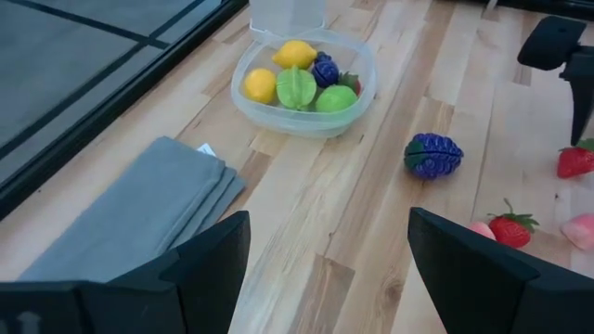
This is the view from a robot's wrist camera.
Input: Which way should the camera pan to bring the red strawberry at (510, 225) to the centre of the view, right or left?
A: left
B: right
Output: B
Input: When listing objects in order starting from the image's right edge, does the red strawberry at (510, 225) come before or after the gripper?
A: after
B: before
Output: B
